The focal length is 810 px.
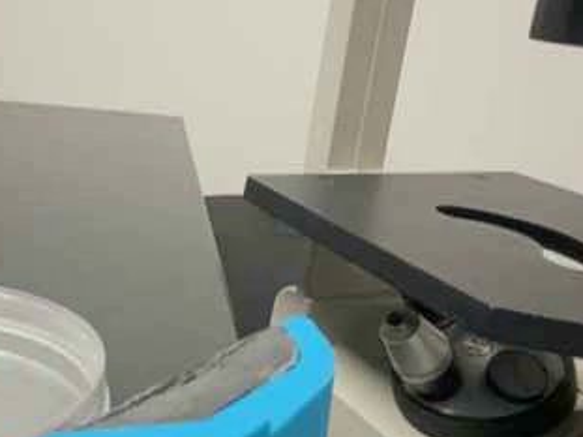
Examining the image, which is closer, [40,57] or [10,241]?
[10,241]

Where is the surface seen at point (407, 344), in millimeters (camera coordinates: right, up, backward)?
(46, -50, -328)

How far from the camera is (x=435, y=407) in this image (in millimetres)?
345

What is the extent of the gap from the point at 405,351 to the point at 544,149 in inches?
33.45

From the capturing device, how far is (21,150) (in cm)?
48.2

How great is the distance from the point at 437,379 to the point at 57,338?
7.06 inches

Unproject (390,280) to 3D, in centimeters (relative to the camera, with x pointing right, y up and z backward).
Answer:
(3.5, -2.2, -29.8)

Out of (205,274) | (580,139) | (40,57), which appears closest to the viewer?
(205,274)

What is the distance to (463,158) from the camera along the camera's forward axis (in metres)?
1.113

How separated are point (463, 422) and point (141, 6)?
2.600 ft

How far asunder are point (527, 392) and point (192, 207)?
178mm

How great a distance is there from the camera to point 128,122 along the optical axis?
24.02 inches

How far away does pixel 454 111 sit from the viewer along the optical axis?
109.3 centimetres

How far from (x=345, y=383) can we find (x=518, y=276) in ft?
0.402

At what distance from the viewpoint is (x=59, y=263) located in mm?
312

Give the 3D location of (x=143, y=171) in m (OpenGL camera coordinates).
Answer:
(-0.086, 0.027, -0.470)

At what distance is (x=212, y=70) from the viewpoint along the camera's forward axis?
104.1 cm

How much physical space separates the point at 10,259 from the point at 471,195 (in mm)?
222

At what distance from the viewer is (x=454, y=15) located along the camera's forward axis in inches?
41.59

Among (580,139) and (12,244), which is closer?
(12,244)

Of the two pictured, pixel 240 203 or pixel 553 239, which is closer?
pixel 553 239

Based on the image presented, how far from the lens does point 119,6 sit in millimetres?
1000

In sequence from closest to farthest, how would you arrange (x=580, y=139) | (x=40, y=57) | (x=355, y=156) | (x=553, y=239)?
(x=553, y=239) < (x=355, y=156) < (x=40, y=57) < (x=580, y=139)
